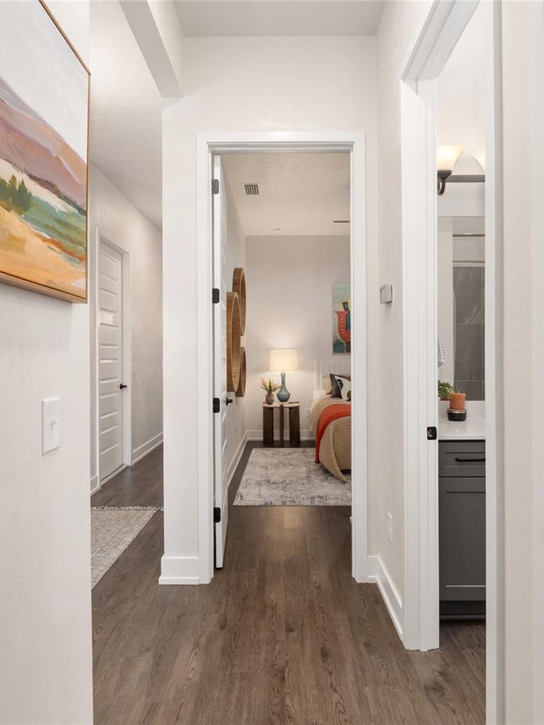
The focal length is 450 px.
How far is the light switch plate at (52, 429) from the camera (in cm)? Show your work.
Edges: (51, 398), (51, 452)
True size: about 11.9 cm
Size in the image = 452 - 398 = 54 px
Depth = focal length * true size / size in the image = 450 * 11.9 / 54 = 99.2 cm
